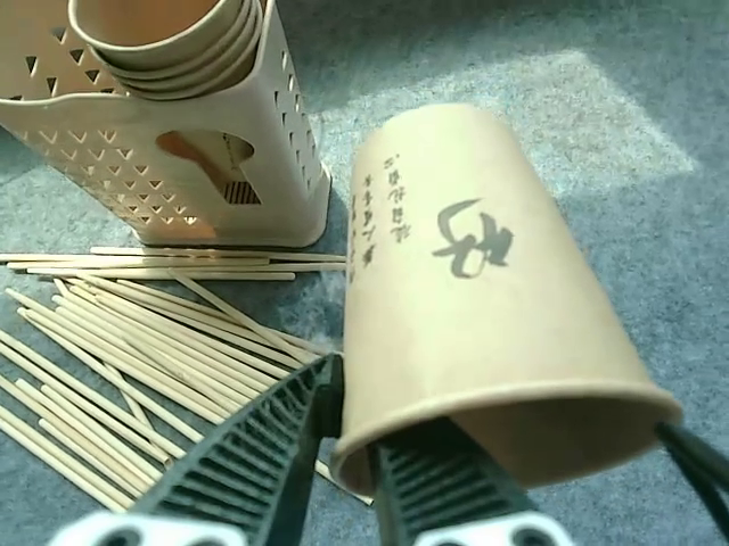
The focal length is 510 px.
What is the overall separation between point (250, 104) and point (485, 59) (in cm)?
24.6

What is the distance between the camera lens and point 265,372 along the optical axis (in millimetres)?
329

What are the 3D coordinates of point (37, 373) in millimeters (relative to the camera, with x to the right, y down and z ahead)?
(-225, 66, 340)

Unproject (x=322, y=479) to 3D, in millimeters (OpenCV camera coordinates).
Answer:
(-33, 123, 307)

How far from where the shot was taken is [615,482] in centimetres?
29.1

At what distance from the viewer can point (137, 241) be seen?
37.3cm

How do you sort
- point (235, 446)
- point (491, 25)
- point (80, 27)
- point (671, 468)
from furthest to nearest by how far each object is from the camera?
point (491, 25) → point (671, 468) → point (80, 27) → point (235, 446)

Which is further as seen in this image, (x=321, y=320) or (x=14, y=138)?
(x=14, y=138)

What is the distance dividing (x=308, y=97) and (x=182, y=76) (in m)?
0.209

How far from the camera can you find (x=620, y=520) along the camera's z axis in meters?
0.285

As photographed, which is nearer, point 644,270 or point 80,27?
point 80,27

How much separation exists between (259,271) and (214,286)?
33 millimetres

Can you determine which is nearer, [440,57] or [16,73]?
[16,73]

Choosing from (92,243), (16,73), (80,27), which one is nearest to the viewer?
(80,27)

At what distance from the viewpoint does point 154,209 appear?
0.326 metres

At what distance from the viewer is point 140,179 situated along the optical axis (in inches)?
11.30

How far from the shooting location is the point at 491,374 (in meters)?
0.089

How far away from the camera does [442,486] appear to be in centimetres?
8.5

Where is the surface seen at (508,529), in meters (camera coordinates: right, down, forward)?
(0.019, 0.037, 0.074)

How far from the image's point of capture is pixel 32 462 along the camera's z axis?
324 mm

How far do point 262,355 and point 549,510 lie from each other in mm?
195

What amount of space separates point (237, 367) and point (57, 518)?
0.454ft

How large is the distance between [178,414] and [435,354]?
27.8cm
